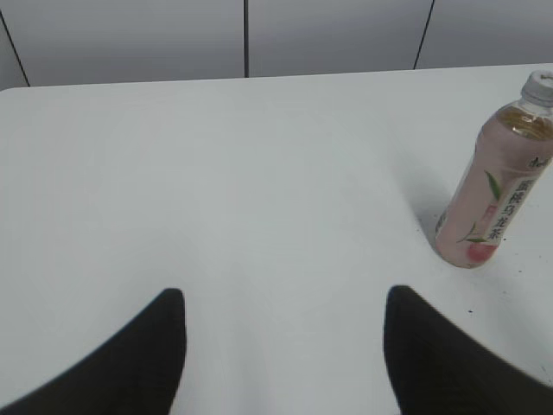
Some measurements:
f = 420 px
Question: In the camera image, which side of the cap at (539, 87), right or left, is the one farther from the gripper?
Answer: Right

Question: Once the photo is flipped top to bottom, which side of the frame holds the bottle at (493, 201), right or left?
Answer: Right

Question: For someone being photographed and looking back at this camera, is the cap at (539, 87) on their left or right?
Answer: Left

